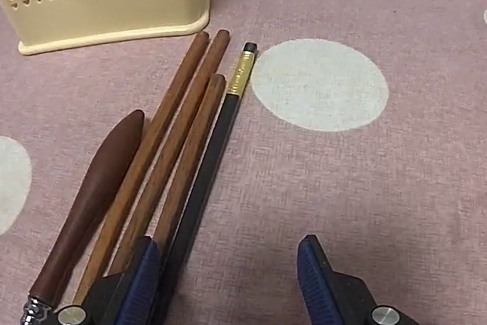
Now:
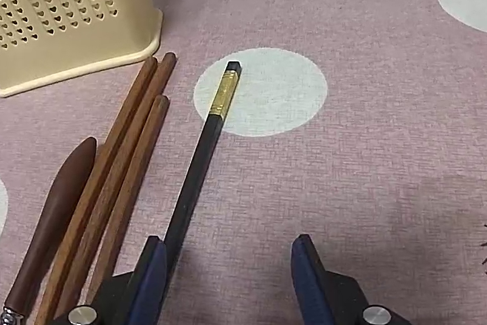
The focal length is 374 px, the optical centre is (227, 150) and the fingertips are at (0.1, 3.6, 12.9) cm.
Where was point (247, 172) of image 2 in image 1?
[312, 167]
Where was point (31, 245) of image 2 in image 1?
[65, 225]
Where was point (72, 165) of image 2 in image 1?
[117, 138]
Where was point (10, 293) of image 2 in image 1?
[37, 279]
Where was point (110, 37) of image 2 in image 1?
[160, 4]
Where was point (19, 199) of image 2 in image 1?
[45, 170]
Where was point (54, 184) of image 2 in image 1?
[96, 158]
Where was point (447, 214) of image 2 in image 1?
out of view
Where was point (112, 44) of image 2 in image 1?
[161, 12]
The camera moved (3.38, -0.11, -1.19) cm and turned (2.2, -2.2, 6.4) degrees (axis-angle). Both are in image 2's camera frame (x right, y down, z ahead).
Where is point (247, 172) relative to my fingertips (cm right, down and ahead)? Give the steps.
Match in image 1: (312, 167)
Lens distortion: small
Corrected for the turn = (312, 167) rotated by (-2.2, 2.2, -6.4) degrees = (330, 171)
Shift in x = 330 − 247 = 83 px
Pixels from centre = 330 − 227 = 103 px
Depth = (focal length × move right − pixels from centre × move ahead) / shift = (374 × 3.38 − 103 × (-1.19)) / 83 = (1264.12 − (-122.57)) / 83 = 1386.69 / 83 = 16.7 cm
Right of the camera = (x − centre x) × depth / focal length = (247 − 227) × 16.7 / 374 = 0.9 cm
Down from the camera = (y − centre y) × depth / focal length = (172 − 150) × 16.7 / 374 = 1.0 cm
From the fingertips = (right, down, depth) − fingertips = (0.9, 1.0, 16.7) − (0.1, 3.6, 12.9) = (0.8, -2.6, 3.8) cm
If I closed now, would that point be between the fingertips? no
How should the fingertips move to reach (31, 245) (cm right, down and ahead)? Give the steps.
Match in image 1: (65, 225)
Lens distortion: too large to triangulate
Depth by eye ≈ 14.8 cm
Right of the camera ≈ -8.9 cm
Down from the camera ≈ 4.3 cm
From the fingertips = (right, down, depth) − fingertips = (-8.9, 4.3, 14.8) − (0.1, 3.6, 12.9) = (-9.0, 0.7, 1.9) cm
If I closed now, would that point be between the fingertips? no
